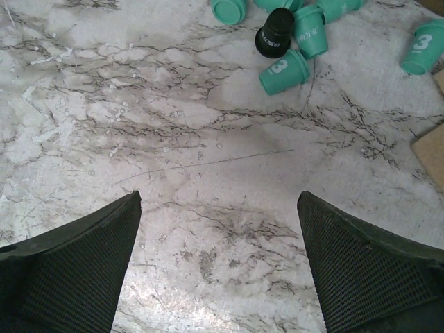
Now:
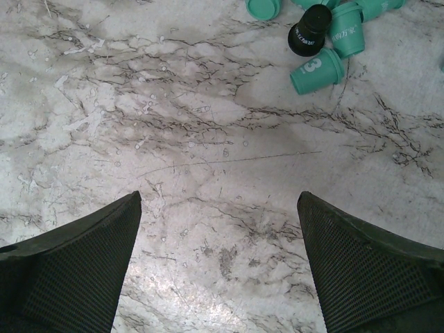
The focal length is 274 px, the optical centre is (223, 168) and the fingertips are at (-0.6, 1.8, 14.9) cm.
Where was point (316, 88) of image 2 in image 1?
[285, 88]
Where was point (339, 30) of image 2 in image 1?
[303, 31]
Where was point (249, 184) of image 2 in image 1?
[225, 185]
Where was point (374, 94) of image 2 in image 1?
[340, 91]
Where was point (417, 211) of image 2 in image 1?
[387, 202]
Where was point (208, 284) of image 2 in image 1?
[189, 288]
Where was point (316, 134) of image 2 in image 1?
[288, 133]
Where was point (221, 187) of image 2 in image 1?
[197, 190]
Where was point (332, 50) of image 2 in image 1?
[297, 51]
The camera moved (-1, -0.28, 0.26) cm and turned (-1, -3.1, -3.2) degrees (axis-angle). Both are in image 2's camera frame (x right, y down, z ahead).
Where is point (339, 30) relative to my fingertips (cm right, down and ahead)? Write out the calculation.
Match in image 1: (303, 31)
Lens distortion: small, but the parallax is too slight for a reliable depth
Depth by eye: about 25.2 cm
Right of the camera: about 10.8 cm
Down from the camera: about -12.9 cm
From the fingertips = (right, down, depth) - fingertips = (10.8, -12.9, 25.2) - (-0.6, 1.8, 14.9) = (11.4, -14.7, 10.3) cm
Would the fingertips close on that exact spot? no
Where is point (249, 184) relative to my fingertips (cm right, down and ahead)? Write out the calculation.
Match in image 1: (225, 185)
Lens distortion: small
Corrected for the turn = (225, 185) rotated by (1, 3.1, 3.2) degrees = (239, 181)
Parallax in x = 239 - 249 = -10 px
Pixels from centre = 239 - 223 = 16 px
Depth = (focal length * move right - pixels from centre * move ahead) / parallax = (274 * (-1) - 16 * 0.26) / (-10) = (-274 - 4.16) / (-10) = -278.16 / (-10) = 27.8 cm
Right of the camera = (x - centre x) * depth / focal length = (249 - 223) * 27.8 / 274 = 2.6 cm
Down from the camera = (y - centre y) * depth / focal length = (184 - 168) * 27.8 / 274 = 1.6 cm
From the fingertips = (right, down, depth) - fingertips = (2.6, 1.6, 27.8) - (-0.6, 1.8, 14.9) = (3.2, -0.2, 12.9) cm
Would the fingertips close on that exact spot? no
